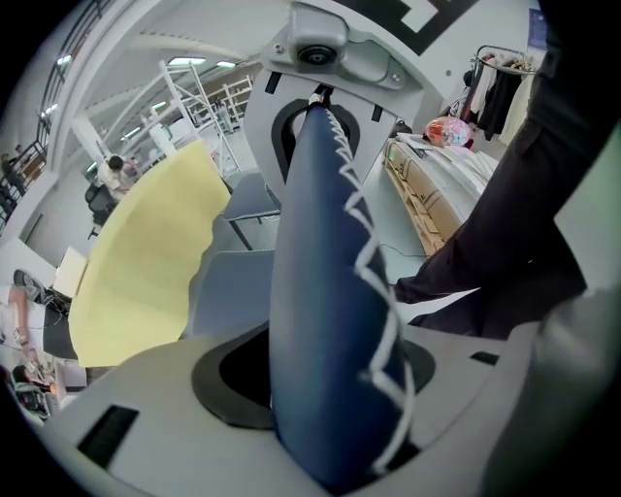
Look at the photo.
I'd like to know which is nearer the camera: point <430, 254> or point <407, 243>.
Options: point <407, 243> | point <430, 254>
point <430, 254>
Distance of point <394, 246> relative to point <176, 244>?
Options: 2.57 metres | 5.28 metres | 0.61 metres | 1.25 metres
1.25 metres
Compute the depth of point <176, 244> in camera coordinates.
Options: 0.51 metres | 0.83 metres | 0.32 metres | 1.33 metres
0.51 metres
If you measured straight from point <407, 243> to point <430, 254> with a ruler, what would you get?
Options: 0.06 metres | 0.20 metres | 0.10 metres | 0.37 metres
0.20 metres
How far away does point <425, 178> sit from the point where this was shot?
Options: 0.80 metres | 2.80 metres | 1.49 metres
0.80 metres
